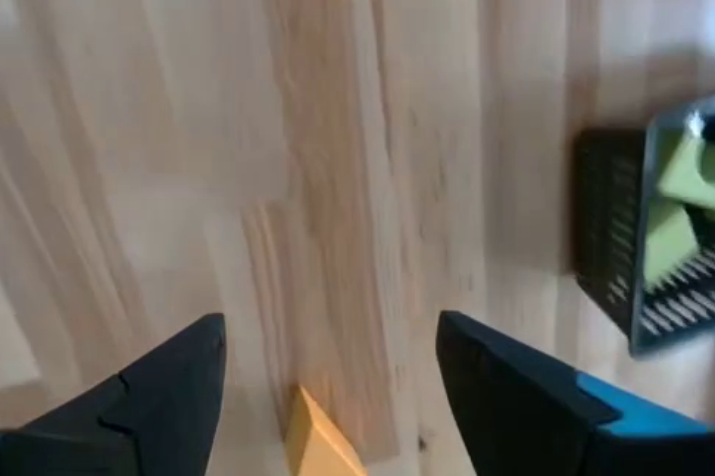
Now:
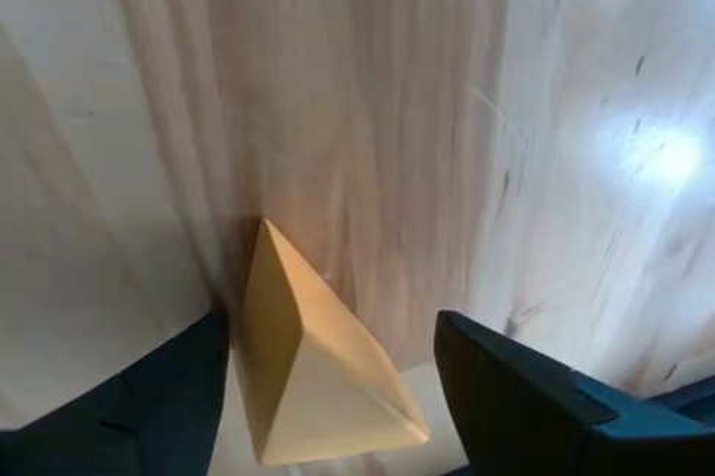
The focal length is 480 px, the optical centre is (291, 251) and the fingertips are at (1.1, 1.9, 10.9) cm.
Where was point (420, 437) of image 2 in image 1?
out of view
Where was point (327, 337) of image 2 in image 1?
[324, 431]
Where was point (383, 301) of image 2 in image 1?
[352, 426]
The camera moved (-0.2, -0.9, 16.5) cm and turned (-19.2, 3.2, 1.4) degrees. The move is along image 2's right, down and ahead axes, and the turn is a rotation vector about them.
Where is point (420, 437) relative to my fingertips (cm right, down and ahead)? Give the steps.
In image 1: out of view, so can't triangulate
Depth by eye ~ 9.8 cm
Right of the camera = (x - centre x) * depth / focal length = (420 - 291) * 9.8 / 480 = 2.6 cm
Down from the camera = (y - centre y) * depth / focal length = (437 - 251) * 9.8 / 480 = 3.8 cm
From the fingertips = (right, down, depth) - fingertips = (2.6, 3.8, 9.8) - (1.1, 1.9, 10.9) = (1.5, 1.9, -1.1) cm
Would closing now pinch that exact spot? maybe
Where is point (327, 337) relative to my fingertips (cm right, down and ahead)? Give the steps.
In image 1: (324, 431)
Lens distortion: small
With the camera's turn undone = (324, 431) rotated by (19.2, -3.2, -1.4) degrees = (298, 262)
Disparity in y = 262 - 337 = -75 px
Pixels from centre = 262 - 251 = 11 px
Depth = (focal length * move down - pixels from centre * move ahead) / disparity = (480 * (-0.9) - 11 * 16.5) / (-75) = (-432 - 181.5) / (-75) = -613.5 / (-75) = 8.2 cm
Right of the camera = (x - centre x) * depth / focal length = (327 - 291) * 8.2 / 480 = 0.6 cm
Down from the camera = (y - centre y) * depth / focal length = (337 - 251) * 8.2 / 480 = 1.5 cm
From the fingertips = (right, down, depth) - fingertips = (0.6, 1.5, 8.2) - (1.1, 1.9, 10.9) = (-0.5, -0.4, -2.7) cm
Would closing now pinch that exact spot? maybe
